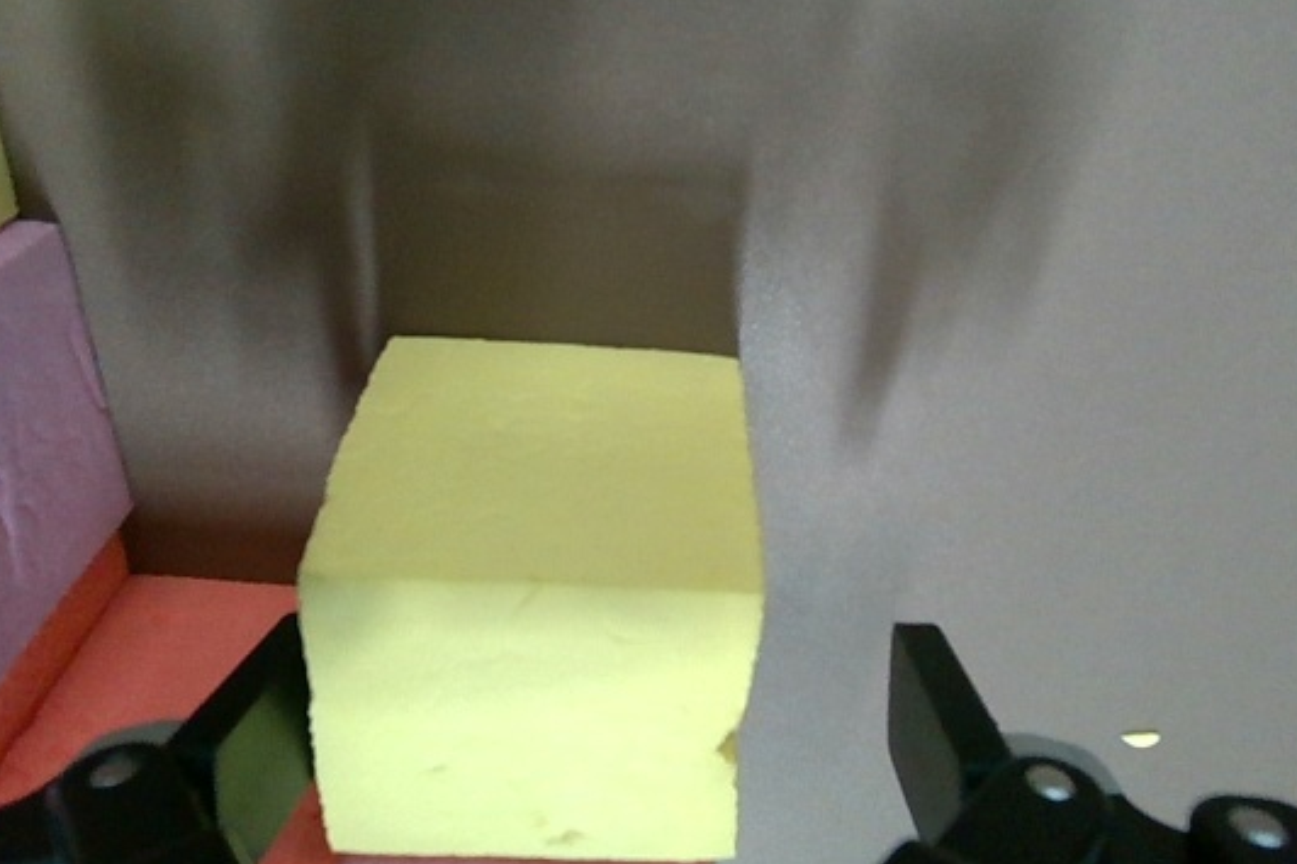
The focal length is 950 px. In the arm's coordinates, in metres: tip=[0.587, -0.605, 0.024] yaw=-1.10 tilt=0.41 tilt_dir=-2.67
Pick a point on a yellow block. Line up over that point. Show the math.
Yellow block: at (536, 573)
Where the gripper would land: (615, 671)
Gap right in the picture ≈ -0.007 m
Gap up in the picture ≈ 0.048 m
Picture right, in the arm's axes = (cos(yaw), sin(yaw)) = (cos(-1.10), sin(-1.10)) = (0.454, -0.891)
Picture up, in the arm's axes = (-sin(yaw), cos(yaw)) = (0.891, 0.454)
Move = gap right · picture right + gap up · picture up = -0.007 · (0.454, -0.891) + 0.048 · (0.891, 0.454) = (0.040, 0.028) m
Target = tip + move = (0.587, -0.605) + (0.040, 0.028) = (0.627, -0.577) m
Distance to move = √(0.040² + 0.028²) = 0.049 m
Lined up already (within 0.02 m)? 0.049 ≥ 0.02, so no
